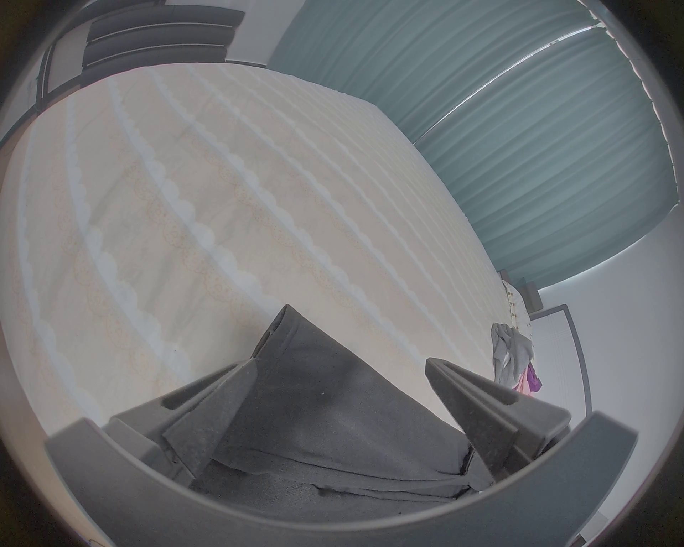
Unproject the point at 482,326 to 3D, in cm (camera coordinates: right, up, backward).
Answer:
(42.1, -15.6, -45.5)

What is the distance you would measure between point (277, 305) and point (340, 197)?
18.2 cm

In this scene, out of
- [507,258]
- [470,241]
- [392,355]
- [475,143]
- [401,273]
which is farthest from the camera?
[507,258]

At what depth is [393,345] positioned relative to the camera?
21.2 centimetres

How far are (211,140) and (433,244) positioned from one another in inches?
17.78

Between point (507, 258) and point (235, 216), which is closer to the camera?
point (235, 216)

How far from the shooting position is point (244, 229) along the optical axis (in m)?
0.155

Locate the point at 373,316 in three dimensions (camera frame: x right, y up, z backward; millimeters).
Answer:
(38, -50, -212)

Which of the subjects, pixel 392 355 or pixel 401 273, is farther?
pixel 401 273

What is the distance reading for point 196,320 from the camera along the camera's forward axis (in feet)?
0.354

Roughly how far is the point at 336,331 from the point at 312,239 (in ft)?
0.328

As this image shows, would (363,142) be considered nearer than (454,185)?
Yes

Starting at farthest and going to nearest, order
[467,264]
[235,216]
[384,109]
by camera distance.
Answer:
[384,109] → [467,264] → [235,216]

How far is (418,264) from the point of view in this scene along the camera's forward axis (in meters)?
0.323

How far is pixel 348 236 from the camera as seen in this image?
0.236 metres

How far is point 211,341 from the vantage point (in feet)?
0.359

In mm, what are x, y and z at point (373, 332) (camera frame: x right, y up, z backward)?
(36, -66, -202)

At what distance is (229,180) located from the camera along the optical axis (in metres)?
0.159

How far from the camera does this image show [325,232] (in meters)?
0.213

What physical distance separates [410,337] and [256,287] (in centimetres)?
20.4

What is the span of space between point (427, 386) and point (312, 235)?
25.5 centimetres

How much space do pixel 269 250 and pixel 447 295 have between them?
0.356 metres

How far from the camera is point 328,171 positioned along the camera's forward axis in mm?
263
